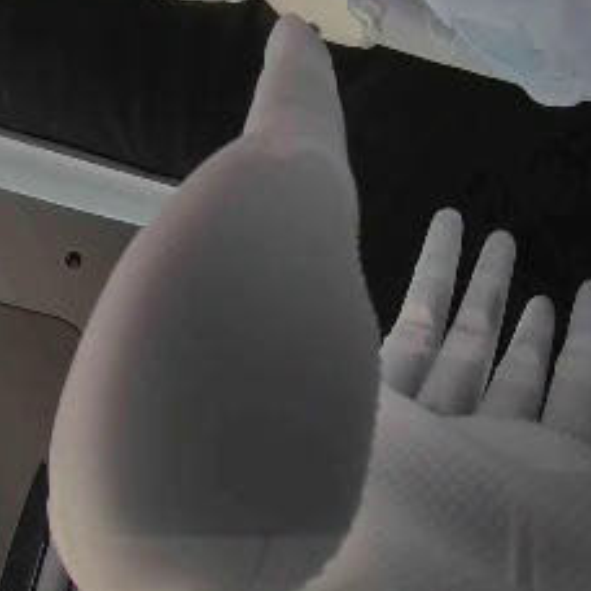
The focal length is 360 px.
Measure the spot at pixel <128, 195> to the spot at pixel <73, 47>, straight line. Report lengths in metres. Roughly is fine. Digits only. 0.7
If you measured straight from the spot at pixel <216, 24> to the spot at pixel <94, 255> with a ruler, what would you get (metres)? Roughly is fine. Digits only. 1.0
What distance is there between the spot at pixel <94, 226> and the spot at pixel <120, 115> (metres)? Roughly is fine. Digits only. 0.5
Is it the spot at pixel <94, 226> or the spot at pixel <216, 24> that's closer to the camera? spot at pixel <216, 24>
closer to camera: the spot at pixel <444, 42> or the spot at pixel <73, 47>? spot at pixel <444, 42>
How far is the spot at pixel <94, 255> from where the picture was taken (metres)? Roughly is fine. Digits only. 1.5
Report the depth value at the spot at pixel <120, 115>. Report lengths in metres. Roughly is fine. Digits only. 1.4
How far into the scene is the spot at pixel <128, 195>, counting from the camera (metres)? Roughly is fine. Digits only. 1.7
